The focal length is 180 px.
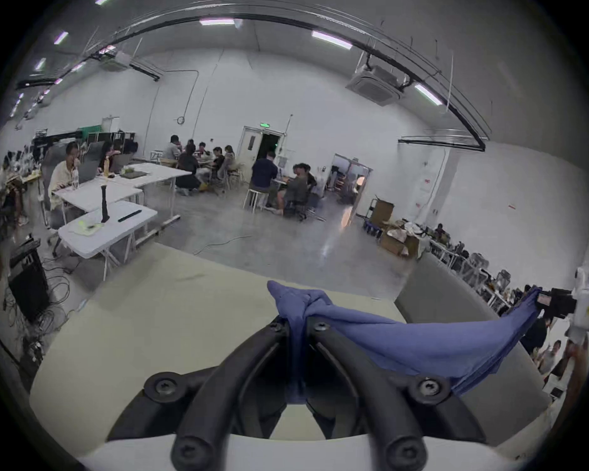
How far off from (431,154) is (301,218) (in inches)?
270.50

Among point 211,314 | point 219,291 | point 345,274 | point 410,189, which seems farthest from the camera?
point 410,189

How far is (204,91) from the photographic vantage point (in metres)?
4.746

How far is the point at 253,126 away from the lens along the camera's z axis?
5.583 meters

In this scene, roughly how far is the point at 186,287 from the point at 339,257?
2.636 metres

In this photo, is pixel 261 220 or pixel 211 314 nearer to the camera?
pixel 211 314

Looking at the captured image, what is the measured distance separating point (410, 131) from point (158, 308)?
892.8 cm

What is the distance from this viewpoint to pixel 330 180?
6967 millimetres

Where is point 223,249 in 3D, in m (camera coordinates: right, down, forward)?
(-0.899, 0.173, 2.161)

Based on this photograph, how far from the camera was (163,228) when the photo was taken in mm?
2058

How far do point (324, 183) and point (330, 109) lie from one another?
112.92 inches

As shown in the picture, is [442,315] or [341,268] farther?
[341,268]

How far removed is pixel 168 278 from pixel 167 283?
0.039 meters

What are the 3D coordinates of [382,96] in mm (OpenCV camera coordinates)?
(1810, -2886, 2667)

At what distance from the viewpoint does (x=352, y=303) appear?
1.168m

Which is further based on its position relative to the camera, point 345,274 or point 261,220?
point 261,220

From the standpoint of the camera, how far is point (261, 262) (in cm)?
217.5

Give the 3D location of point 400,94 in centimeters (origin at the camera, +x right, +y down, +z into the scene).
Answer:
(203.9, -271.7, 232.4)

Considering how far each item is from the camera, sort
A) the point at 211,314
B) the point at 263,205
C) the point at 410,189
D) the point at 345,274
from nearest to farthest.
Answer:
the point at 211,314
the point at 345,274
the point at 263,205
the point at 410,189

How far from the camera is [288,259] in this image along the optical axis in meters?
2.463

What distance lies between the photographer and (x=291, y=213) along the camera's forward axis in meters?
4.533

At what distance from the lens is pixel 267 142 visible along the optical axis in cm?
588.5

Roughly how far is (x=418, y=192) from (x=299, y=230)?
640.7 centimetres
